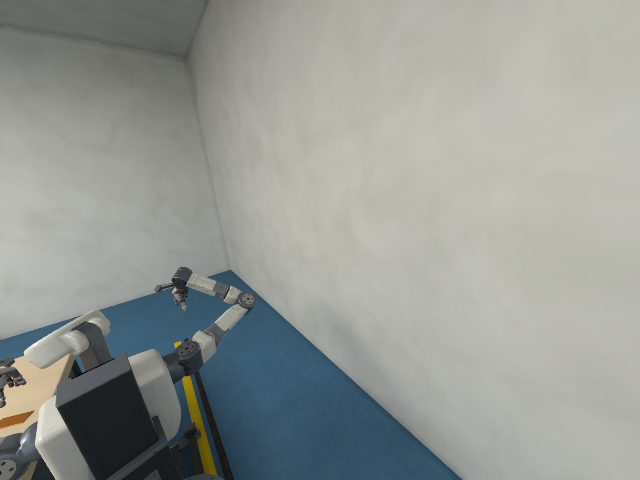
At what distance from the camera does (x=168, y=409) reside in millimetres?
771

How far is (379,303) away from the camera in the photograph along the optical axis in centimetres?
140.9

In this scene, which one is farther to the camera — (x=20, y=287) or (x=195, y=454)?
(x=20, y=287)

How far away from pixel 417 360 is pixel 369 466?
66.7 centimetres

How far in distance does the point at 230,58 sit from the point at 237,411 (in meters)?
3.034

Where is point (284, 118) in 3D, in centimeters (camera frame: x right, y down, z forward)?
(-26.6, -90.9, 174.6)

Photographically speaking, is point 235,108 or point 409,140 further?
point 235,108

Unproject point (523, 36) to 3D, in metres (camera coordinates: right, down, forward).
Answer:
(0.590, -0.590, 0.676)

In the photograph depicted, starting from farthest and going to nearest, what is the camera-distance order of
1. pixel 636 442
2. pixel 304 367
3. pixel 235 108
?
pixel 235 108, pixel 304 367, pixel 636 442

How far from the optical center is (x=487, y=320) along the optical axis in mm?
940

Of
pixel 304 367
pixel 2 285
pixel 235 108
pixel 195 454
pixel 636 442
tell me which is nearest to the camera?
pixel 636 442

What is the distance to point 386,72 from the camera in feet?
3.380

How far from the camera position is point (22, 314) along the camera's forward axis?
9.288 ft

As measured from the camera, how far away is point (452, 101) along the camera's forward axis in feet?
2.809

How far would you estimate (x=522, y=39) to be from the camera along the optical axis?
67.9cm

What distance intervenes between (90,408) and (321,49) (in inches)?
67.86

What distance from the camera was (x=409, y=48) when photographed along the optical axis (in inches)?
36.64

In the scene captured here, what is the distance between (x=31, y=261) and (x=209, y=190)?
221.8 centimetres

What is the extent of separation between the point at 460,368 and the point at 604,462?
17.43 inches

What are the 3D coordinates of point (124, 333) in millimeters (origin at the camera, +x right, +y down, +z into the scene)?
(-2253, 1077, 2688)

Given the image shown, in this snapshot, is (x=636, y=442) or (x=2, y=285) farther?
(x=2, y=285)

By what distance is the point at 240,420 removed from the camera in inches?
63.82

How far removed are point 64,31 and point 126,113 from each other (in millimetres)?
850
